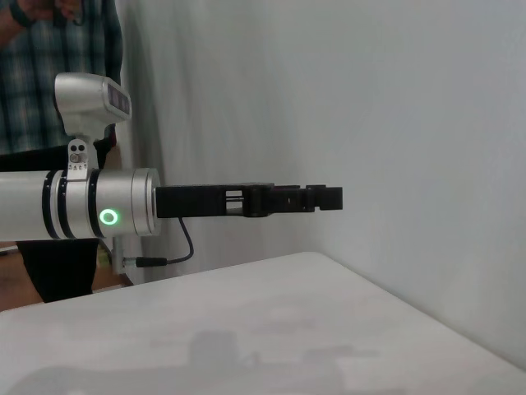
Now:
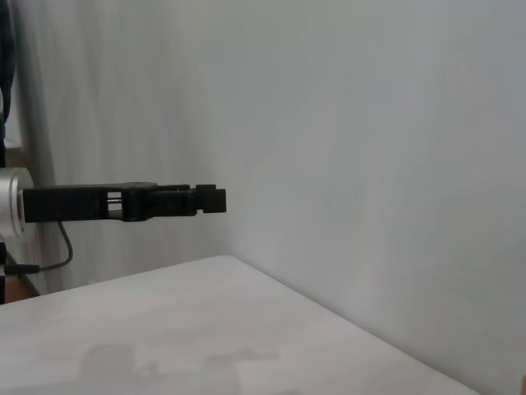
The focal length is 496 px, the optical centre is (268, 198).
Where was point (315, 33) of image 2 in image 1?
[416, 30]
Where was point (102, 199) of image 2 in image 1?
[223, 197]
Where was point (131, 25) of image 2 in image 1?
[227, 27]
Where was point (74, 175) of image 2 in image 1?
[168, 171]
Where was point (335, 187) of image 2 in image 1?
[434, 187]
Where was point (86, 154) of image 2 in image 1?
[180, 151]
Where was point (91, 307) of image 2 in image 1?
[191, 296]
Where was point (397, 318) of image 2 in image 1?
[500, 324]
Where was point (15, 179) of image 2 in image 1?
[149, 178]
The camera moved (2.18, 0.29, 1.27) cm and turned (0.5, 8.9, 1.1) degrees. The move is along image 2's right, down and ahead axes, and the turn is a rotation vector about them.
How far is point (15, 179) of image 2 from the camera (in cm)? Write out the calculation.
Match in image 1: (149, 178)
Lens distortion: small
Corrected for the turn = (149, 178) rotated by (-0.5, -8.9, -1.1) degrees = (63, 185)
Shift in x = 63 - 15 = 48 px
Pixels from centre = 63 - 268 = -205 px
Depth = (focal length × move right - pixels from centre × move ahead) / shift = (496 × 2.18 - (-205) × 1.27) / 48 = (1081.28 - (-260.35)) / 48 = 1341.63 / 48 = 28.0 cm
